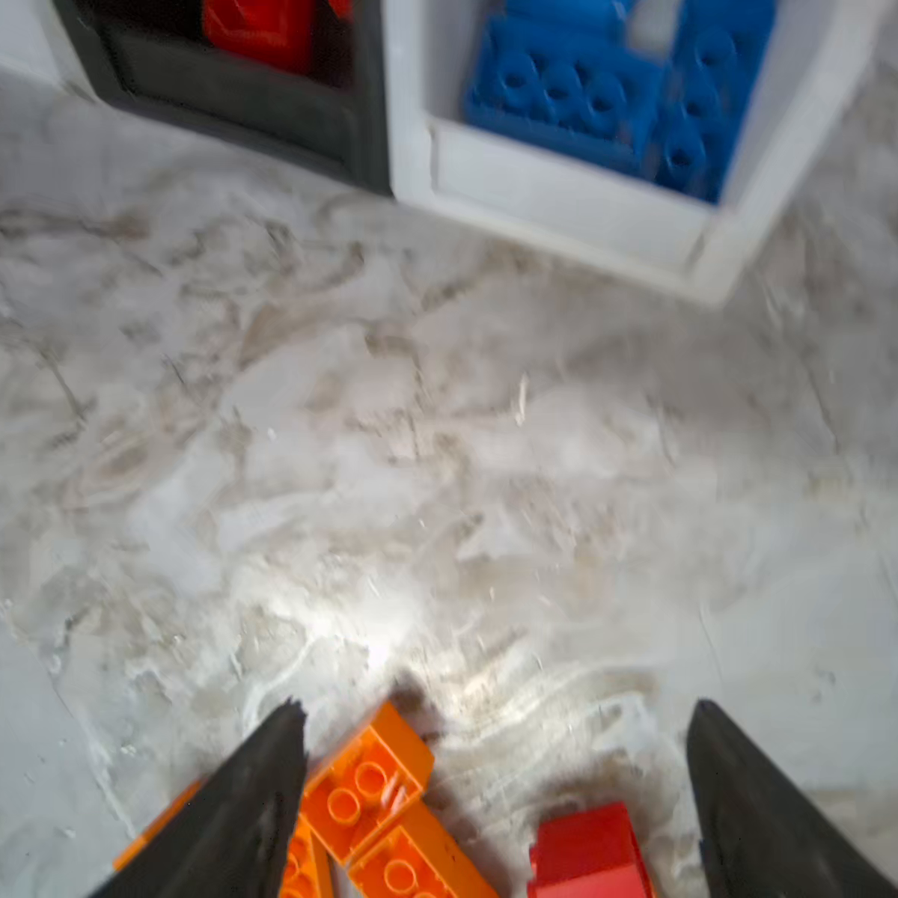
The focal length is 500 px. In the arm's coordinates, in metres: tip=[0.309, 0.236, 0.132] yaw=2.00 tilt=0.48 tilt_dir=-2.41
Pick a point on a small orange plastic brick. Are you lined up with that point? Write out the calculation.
Small orange plastic brick: at (370, 780)
Spot straight below the gripper: (534, 569)
Error right in the image ≈ -0.064 m
Error up in the image ≈ -0.078 m
Image right, in the arm's axes = (cos(yaw), sin(yaw)) = (cos(2.00), sin(2.00)) = (-0.416, 0.909)
Image up, in the arm's axes = (-sin(yaw), cos(yaw)) = (-0.909, -0.416)
Move = error right * image right + error up * image up = -0.064 * (-0.416, 0.909) + (-0.078) * (-0.909, -0.416) = (0.098, -0.026) m
Target = tip + move = (0.309, 0.236) + (0.098, -0.026) = (0.407, 0.210) m
Length of the move = sqrt(0.098^2 + (-0.026)^2) = 0.101 m
Lined up (within 0.02 m)? 0.101 >= 0.02, so no
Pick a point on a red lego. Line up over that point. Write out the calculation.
Red lego: at (584, 855)
Spot straight below the gripper: (534, 569)
Error right in the image ≈ 0.021 m
Error up in the image ≈ -0.098 m
Image right, in the arm's axes = (cos(yaw), sin(yaw)) = (cos(2.00), sin(2.00)) = (-0.416, 0.909)
Image up, in the arm's axes = (-sin(yaw), cos(yaw)) = (-0.909, -0.416)
Move = error right * image right + error up * image up = 0.021 * (-0.416, 0.909) + (-0.098) * (-0.909, -0.416) = (0.080, 0.060) m
Target = tip + move = (0.309, 0.236) + (0.080, 0.060) = (0.389, 0.296) m
Length of the move = sqrt(0.080^2 + 0.060^2) = 0.100 m
Already lined up (within 0.02 m)? 0.100 >= 0.02, so no
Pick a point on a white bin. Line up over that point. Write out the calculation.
White bin: at (549, 200)
Spot straight below the gripper: (534, 569)
Error right in the image ≈ 0.008 m
Error up in the image ≈ 0.123 m
Image right, in the arm's axes = (cos(yaw), sin(yaw)) = (cos(2.00), sin(2.00)) = (-0.416, 0.909)
Image up, in the arm's axes = (-sin(yaw), cos(yaw)) = (-0.909, -0.416)
Move = error right * image right + error up * image up = 0.008 * (-0.416, 0.909) + 0.123 * (-0.909, -0.416) = (-0.115, -0.044) m
Target = tip + move = (0.309, 0.236) + (-0.115, -0.044) = (0.194, 0.192) m
Length of the move = sqrt((-0.115)^2 + (-0.044)^2) = 0.123 m
Already lined up (within 0.02 m)? 0.123 >= 0.02, so no
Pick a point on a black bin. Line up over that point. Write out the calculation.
Black bin: at (315, 120)
Spot straight below the gripper: (534, 569)
Error right in the image ≈ -0.071 m
Error up in the image ≈ 0.152 m
Image right, in the arm's axes = (cos(yaw), sin(yaw)) = (cos(2.00), sin(2.00)) = (-0.416, 0.909)
Image up, in the arm's axes = (-sin(yaw), cos(yaw)) = (-0.909, -0.416)
Move = error right * image right + error up * image up = -0.071 * (-0.416, 0.909) + 0.152 * (-0.909, -0.416) = (-0.109, -0.128) m
Target = tip + move = (0.309, 0.236) + (-0.109, -0.128) = (0.200, 0.108) m
Length of the move = sqrt((-0.109)^2 + (-0.128)^2) = 0.168 m
Already lined up (within 0.02 m)? 0.168 >= 0.02, so no
